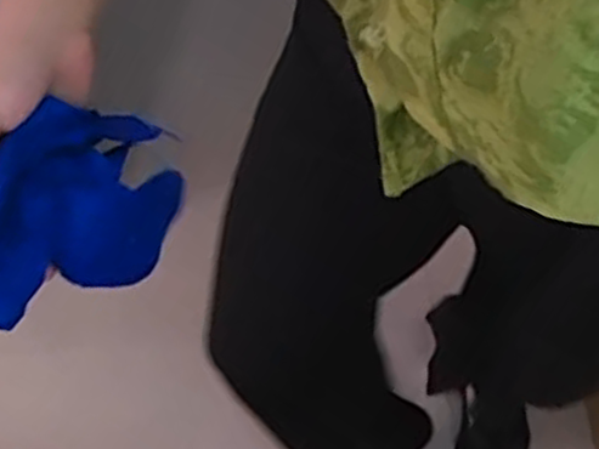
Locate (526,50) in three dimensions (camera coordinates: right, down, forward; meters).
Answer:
(0.072, -0.056, 0.288)

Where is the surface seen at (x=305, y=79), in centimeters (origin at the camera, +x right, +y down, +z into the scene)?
(0.2, -10.9, 66.1)

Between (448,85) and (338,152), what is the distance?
354 millimetres

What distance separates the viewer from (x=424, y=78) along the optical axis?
1.103 feet

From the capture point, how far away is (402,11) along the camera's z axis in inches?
12.19

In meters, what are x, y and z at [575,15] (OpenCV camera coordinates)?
(0.082, -0.063, 0.271)

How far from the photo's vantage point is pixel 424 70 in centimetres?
33.1

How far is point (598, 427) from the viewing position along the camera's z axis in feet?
4.12

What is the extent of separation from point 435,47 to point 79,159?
0.21 m

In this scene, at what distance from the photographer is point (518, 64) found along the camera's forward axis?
0.29m

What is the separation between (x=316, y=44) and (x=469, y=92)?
33.3cm

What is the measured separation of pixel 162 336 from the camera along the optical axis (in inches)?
46.93

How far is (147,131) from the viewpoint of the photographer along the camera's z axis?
0.46 metres

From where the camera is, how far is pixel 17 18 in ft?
1.38

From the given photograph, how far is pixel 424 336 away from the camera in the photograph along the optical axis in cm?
139.8
